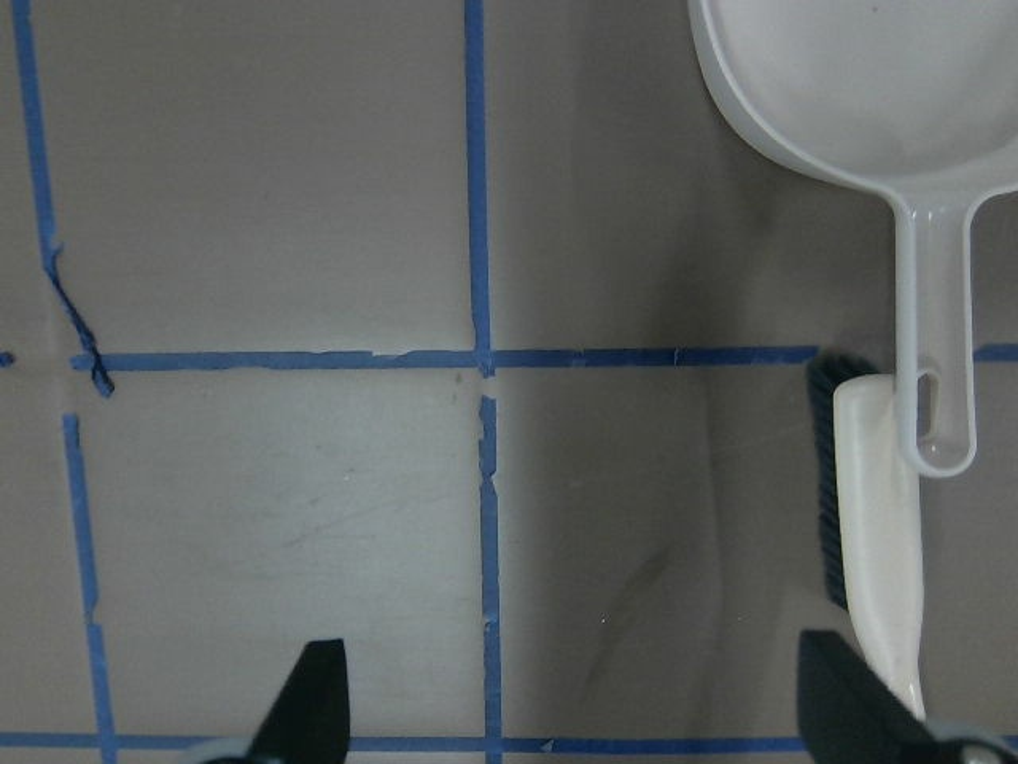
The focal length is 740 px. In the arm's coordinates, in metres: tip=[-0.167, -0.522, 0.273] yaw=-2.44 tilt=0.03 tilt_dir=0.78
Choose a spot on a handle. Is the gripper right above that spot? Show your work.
Handle: at (934, 406)
Going straight down, the gripper lands at: (551, 433)
Offset right in the picture ≈ 0.169 m
Offset up in the picture ≈ 0.025 m
Picture right, in the arm's axes = (cos(yaw), sin(yaw)) = (cos(-2.44), sin(-2.44)) = (-0.764, -0.645)
Picture up, in the arm's axes = (-sin(yaw), cos(yaw)) = (0.645, -0.764)
Move = offset right × picture right + offset up × picture up = 0.169 × (-0.764, -0.645) + 0.025 × (0.645, -0.764) = (-0.113, -0.128) m
Target = tip + move = (-0.167, -0.522) + (-0.113, -0.128) = (-0.280, -0.650) m
Length of the move = √((-0.113)² + (-0.128)²) = 0.171 m
Lined up (within 0.02 m)? 0.171 ≥ 0.02, so no
